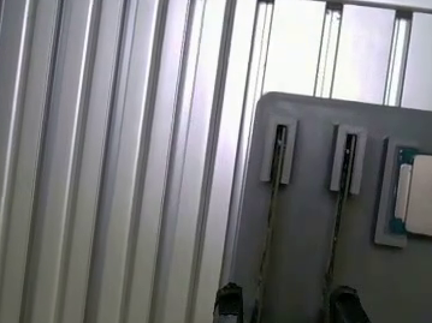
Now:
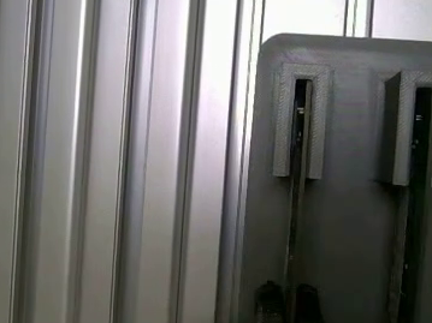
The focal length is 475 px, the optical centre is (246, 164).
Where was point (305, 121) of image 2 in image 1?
[281, 150]
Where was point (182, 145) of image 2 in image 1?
[207, 157]
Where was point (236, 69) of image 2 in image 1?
[244, 110]
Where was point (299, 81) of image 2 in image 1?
[279, 125]
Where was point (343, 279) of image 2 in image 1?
[301, 246]
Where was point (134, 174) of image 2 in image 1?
[175, 173]
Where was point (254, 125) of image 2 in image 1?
[252, 147]
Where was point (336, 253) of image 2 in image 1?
[298, 230]
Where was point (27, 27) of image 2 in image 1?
[112, 74]
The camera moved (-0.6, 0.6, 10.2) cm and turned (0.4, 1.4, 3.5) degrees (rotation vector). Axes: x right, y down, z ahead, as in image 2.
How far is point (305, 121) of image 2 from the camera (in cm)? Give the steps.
Same point in image 1: (281, 150)
Lens distortion: small
With the camera's turn undone = (281, 150) rotated by (-0.4, -1.4, -3.5) degrees = (269, 152)
Shift in x = 269 - 305 = -36 px
Pixels from centre = 269 - 246 = 23 px
Depth = (focal length × move right - pixels from centre × move ahead) / shift = (475 × (-0.6) - 23 × 10.2) / (-36) = (-285 - 234.6) / (-36) = -519.6 / (-36) = 14.4 cm
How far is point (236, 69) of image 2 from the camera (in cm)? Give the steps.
Same point in image 1: (244, 110)
Lens distortion: small
With the camera's turn undone = (244, 110) rotated by (-0.4, -1.4, -3.5) degrees = (229, 114)
Shift in y = 114 - 69 = 45 px
Pixels from centre = 114 - 164 = -50 px
Depth = (focal length × move down - pixels from centre × move ahead) / shift = (475 × 0.6 - (-50) × 10.2) / 45 = (285 - (-510)) / 45 = 795 / 45 = 17.7 cm
